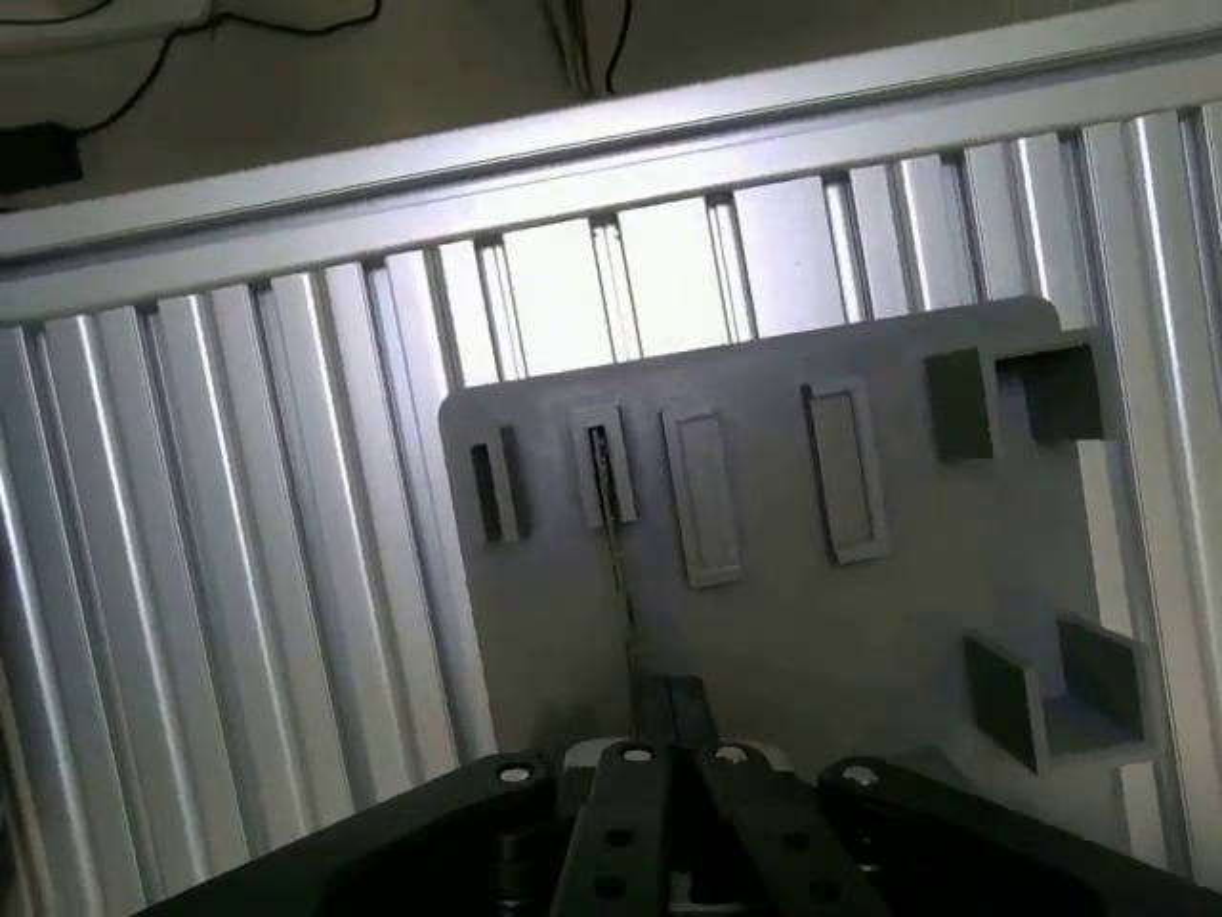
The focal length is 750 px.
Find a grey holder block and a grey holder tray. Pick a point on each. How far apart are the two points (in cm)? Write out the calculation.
Grey holder block: pixel (1093, 721), depth ≈ 23.1 cm
Grey holder tray: pixel (854, 511), depth ≈ 24.1 cm
Difference in the image plane ≈ 9.7 cm
Depth difference = 24.1 - 23.1 = 1.0 cm
Total distance = √(difference in the image plane² + depth difference²) = √(9.7² + 1.0²) = 9.8 cm
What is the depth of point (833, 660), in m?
0.251
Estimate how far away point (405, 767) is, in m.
0.259
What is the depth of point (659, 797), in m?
0.095
